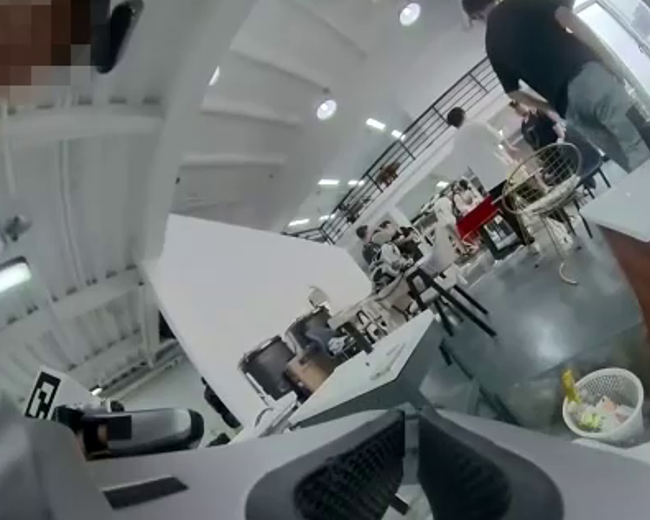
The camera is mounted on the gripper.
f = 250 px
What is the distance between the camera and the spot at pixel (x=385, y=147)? about 6.37 m
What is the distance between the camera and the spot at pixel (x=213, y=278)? about 3.19 m
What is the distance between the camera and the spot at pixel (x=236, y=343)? about 2.80 m
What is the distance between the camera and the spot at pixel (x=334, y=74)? about 4.83 m
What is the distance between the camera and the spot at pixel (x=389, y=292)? about 2.19 m
